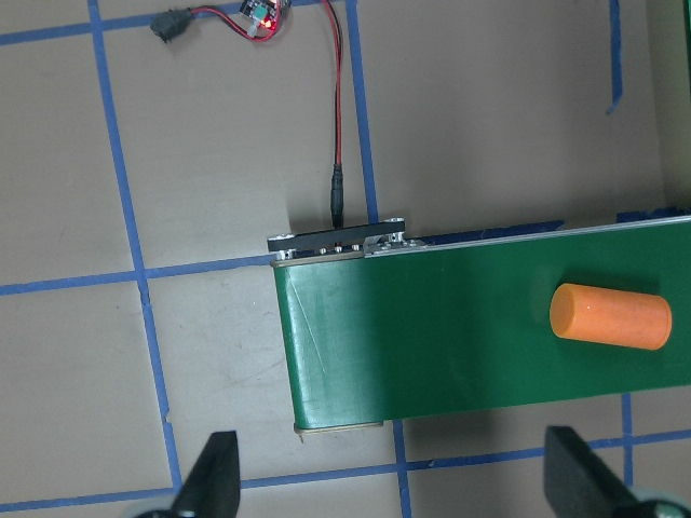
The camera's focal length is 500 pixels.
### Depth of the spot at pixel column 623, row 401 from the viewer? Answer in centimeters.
52.3 cm

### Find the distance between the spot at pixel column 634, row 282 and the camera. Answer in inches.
17.1 in

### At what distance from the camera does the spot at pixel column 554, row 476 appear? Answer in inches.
5.4 in

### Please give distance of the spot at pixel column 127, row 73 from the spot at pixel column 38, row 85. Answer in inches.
3.4 in

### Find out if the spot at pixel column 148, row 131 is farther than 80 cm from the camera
No

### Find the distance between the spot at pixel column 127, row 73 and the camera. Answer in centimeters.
47.6 cm

